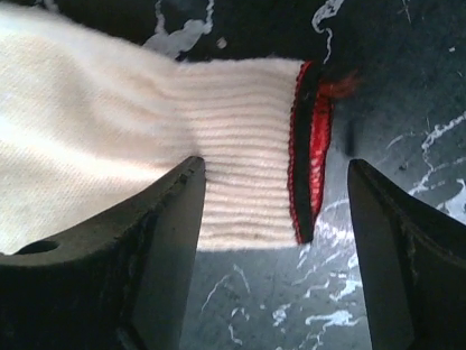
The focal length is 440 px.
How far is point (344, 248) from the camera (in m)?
0.174
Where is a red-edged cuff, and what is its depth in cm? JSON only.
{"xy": [310, 137], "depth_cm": 14.0}
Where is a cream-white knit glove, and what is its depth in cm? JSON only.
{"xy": [56, 117], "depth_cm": 13.4}
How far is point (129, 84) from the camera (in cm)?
13.2
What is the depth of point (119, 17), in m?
0.133
